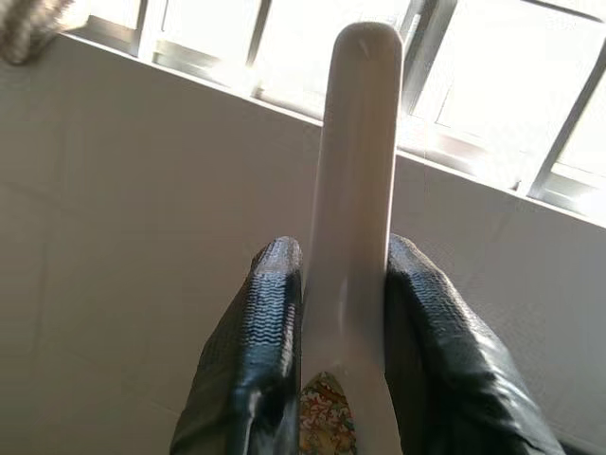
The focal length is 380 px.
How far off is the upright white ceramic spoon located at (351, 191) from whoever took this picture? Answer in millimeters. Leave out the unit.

89

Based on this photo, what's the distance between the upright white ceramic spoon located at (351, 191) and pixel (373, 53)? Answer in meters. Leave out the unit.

0.034

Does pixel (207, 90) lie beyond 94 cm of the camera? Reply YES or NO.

NO.

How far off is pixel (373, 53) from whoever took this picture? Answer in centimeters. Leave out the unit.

9.2

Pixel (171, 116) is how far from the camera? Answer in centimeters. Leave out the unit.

45.9

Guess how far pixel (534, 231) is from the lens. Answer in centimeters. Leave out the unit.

40.4

